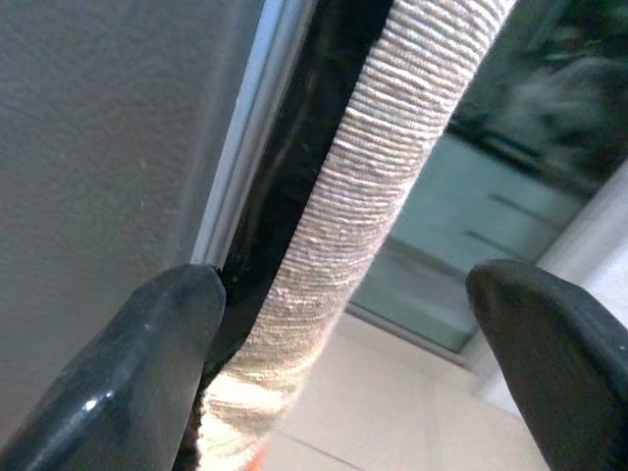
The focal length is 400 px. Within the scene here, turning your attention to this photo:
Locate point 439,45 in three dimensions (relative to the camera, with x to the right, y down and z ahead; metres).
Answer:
(0.022, -0.036, 0.073)

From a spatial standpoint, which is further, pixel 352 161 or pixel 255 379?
pixel 255 379

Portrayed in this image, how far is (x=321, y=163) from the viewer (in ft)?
0.269

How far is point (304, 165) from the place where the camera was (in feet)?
0.270

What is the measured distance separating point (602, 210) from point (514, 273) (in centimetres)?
114.6

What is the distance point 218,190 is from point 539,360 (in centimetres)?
8.1

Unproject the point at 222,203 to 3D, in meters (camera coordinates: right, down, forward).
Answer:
(-0.025, -0.009, 0.104)

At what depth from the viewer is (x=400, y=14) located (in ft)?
0.230

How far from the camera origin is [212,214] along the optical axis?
0.346 feet

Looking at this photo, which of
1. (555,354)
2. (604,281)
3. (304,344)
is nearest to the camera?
(555,354)

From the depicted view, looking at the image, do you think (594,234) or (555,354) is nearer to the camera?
(555,354)

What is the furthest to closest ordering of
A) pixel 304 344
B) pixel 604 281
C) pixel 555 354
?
pixel 604 281 → pixel 304 344 → pixel 555 354

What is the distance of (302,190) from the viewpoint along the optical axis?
0.279 feet

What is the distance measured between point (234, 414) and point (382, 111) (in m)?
0.093

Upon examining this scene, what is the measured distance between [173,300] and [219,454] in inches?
2.76

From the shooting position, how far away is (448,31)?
2.83 inches

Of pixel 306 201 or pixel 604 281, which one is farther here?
pixel 604 281

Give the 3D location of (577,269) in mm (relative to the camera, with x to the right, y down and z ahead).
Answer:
(659, 79, 1012)

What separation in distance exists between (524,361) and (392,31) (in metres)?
0.069

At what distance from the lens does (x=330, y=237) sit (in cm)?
9.2

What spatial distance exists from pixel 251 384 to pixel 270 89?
7.9 cm

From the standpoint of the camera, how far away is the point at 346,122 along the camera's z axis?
7.8 cm

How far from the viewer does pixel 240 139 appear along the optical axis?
0.314 ft
